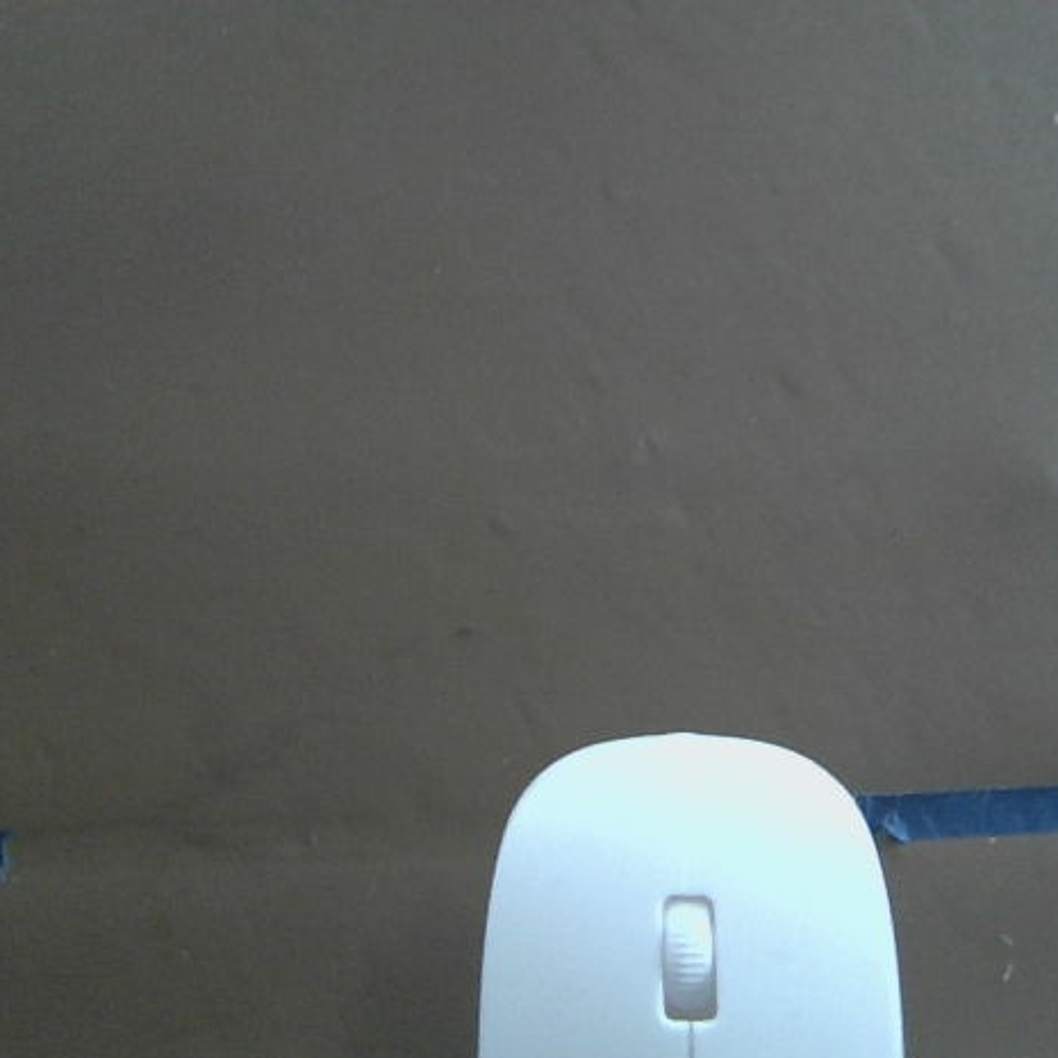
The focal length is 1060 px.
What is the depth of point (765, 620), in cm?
22.2
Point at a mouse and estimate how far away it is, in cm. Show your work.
Pixel: (688, 933)
Endpoints: (488, 912), (890, 912)
Apparent size = 890 − 488 = 402 px
Actual size ≈ 5.3 cm
Depth = focal length × actual size / apparent size = 1060 × 5.3 / 402 = 14.0 cm
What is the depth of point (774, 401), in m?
0.223
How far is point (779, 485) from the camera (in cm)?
22.2
